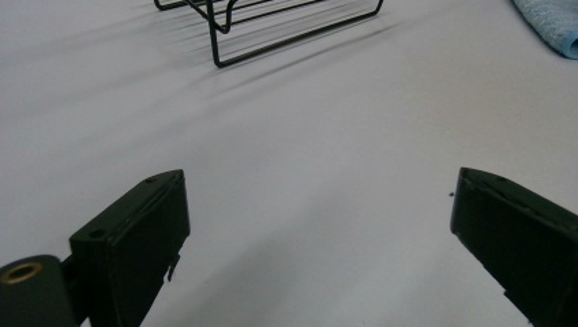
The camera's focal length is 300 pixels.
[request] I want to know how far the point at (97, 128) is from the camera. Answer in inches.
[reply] 7.2in.
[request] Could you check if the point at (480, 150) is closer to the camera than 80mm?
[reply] Nope.
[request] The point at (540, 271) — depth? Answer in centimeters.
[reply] 6.4cm.
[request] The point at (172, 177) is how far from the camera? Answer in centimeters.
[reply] 8.7cm.
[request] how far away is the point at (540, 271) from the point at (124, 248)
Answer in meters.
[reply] 0.090m.
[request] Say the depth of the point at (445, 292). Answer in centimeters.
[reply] 14.3cm.
